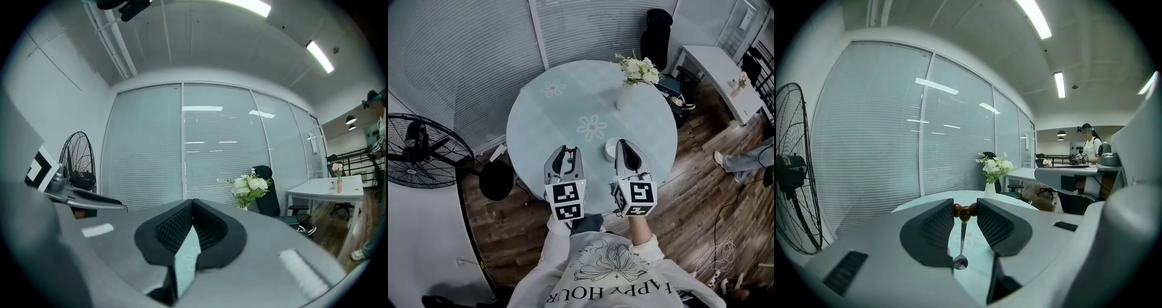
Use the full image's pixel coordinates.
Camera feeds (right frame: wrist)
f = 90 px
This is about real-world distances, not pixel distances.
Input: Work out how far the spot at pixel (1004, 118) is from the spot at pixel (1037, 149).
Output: 11.0 feet
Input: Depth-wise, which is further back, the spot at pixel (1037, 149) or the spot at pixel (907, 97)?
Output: The spot at pixel (1037, 149)
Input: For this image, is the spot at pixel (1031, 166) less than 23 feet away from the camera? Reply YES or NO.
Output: YES
